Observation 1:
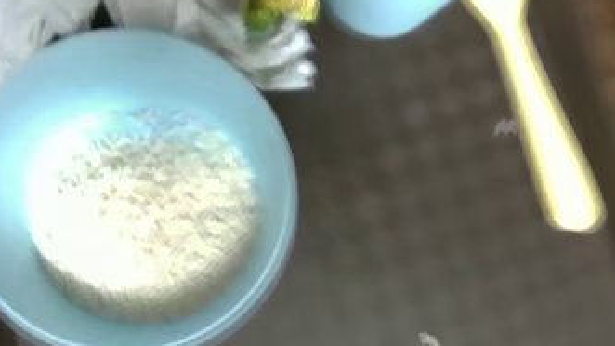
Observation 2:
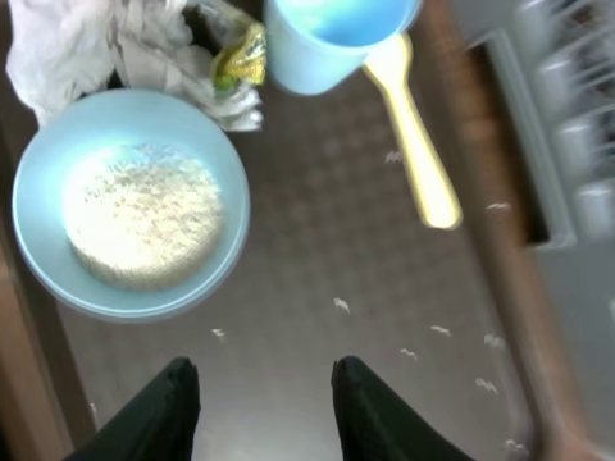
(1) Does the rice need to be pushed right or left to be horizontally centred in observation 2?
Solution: Right.
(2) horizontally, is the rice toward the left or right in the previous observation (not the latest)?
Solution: Left.
